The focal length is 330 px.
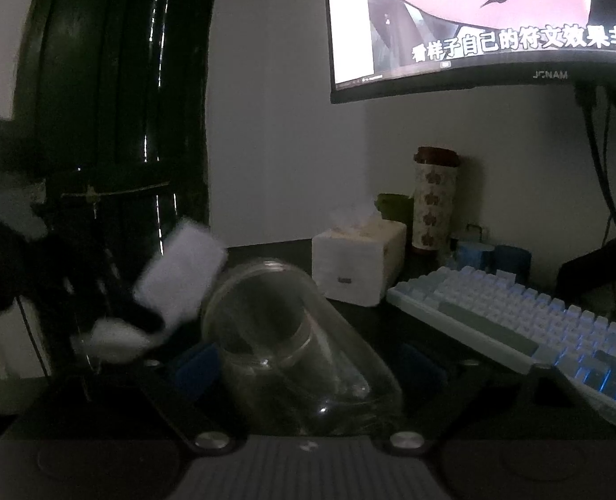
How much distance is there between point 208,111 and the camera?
1.18 metres

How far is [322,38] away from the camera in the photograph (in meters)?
0.81

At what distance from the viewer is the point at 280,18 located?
1.03 metres

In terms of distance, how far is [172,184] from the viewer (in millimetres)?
1213

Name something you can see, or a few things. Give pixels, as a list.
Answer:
- tissue (177, 278)

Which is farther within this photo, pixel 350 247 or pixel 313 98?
pixel 313 98

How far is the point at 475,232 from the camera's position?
0.54m

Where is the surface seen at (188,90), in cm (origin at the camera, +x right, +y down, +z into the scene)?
(-47.2, -63.7, 115.3)

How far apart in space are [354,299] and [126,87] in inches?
48.20

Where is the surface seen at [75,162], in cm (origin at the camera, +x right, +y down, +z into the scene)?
(-88.0, -34.5, 100.6)

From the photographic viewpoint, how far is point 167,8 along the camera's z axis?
3.373ft

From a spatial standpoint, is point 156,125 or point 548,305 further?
point 156,125

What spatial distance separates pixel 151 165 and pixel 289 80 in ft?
1.99

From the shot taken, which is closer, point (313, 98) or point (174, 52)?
point (313, 98)

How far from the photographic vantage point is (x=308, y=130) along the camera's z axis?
96.2 centimetres

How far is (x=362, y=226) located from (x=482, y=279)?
167 mm

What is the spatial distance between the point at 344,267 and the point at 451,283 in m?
0.13

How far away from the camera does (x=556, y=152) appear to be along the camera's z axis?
0.39 meters
